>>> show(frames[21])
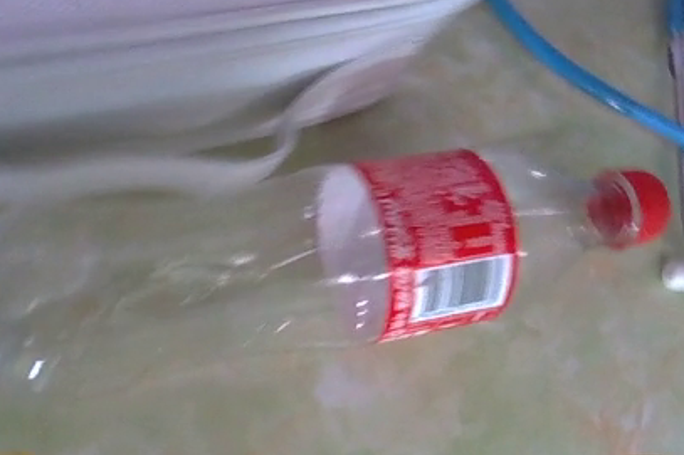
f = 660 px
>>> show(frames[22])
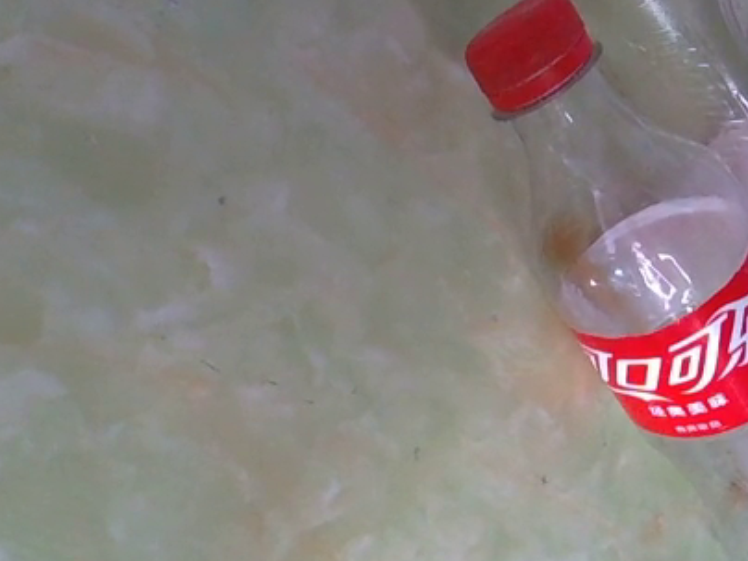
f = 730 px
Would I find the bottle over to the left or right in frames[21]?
Left.
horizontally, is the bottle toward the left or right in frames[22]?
Right.
